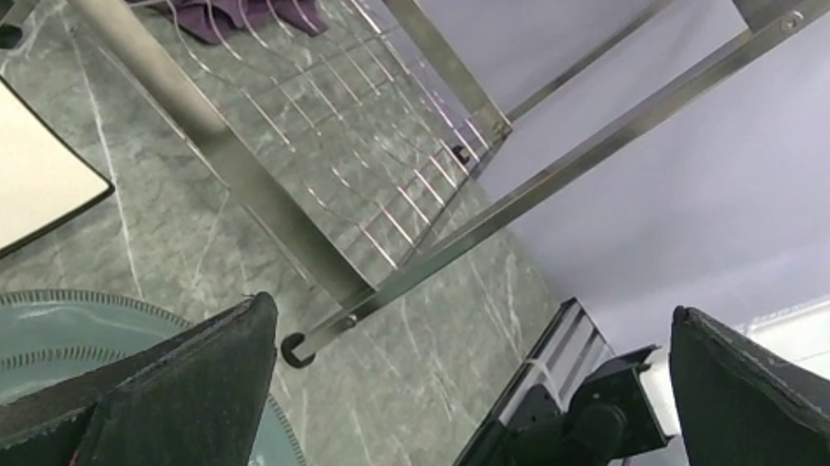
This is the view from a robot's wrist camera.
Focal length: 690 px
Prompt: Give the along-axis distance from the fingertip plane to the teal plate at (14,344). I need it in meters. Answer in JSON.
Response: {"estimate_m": 0.066}

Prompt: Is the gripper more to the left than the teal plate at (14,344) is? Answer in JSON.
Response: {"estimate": false}

